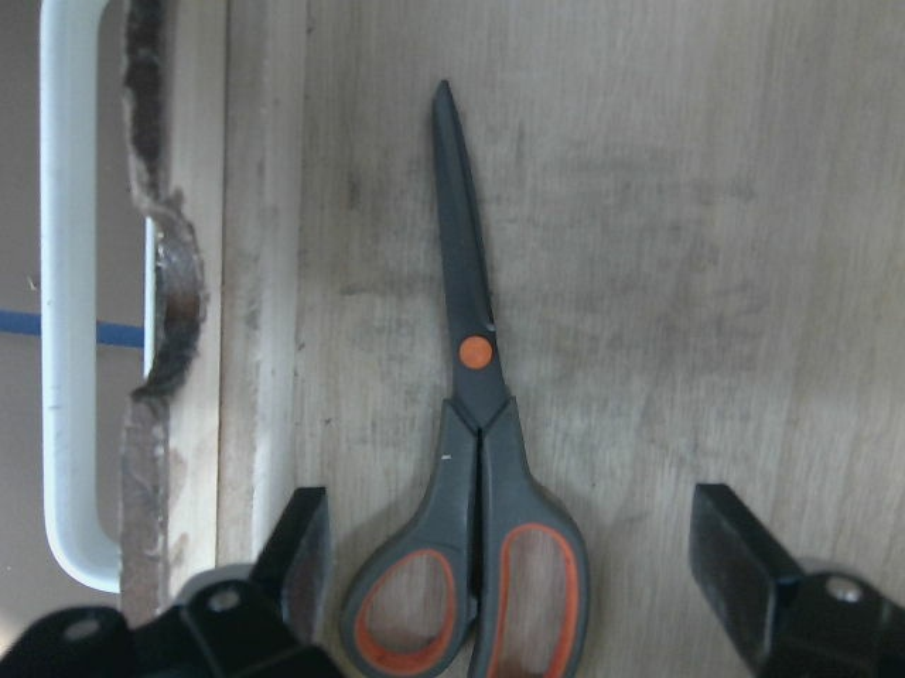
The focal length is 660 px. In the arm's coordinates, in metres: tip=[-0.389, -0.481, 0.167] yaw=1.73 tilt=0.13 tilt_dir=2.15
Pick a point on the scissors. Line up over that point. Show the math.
Scissors: pixel (482, 502)
Spot straight below the gripper: (489, 445)
Gap right in the picture ≈ -0.002 m
Gap up in the picture ≈ -0.019 m
Picture right, in the arm's axes = (cos(yaw), sin(yaw)) = (cos(1.73), sin(1.73)) = (-0.159, 0.987)
Picture up, in the arm's axes = (-sin(yaw), cos(yaw)) = (-0.987, -0.159)
Move = gap right · picture right + gap up · picture up = -0.002 · (-0.159, 0.987) + (-0.019) · (-0.987, -0.159) = (0.019, 0.001) m
Goal = tip + move = (-0.389, -0.481) + (0.019, 0.001) = (-0.370, -0.480) m
Length of the move = √(0.019² + 0.001²) = 0.019 m
Lined up before moving (within 0.02 m)? 0.019 < 0.02, so yes
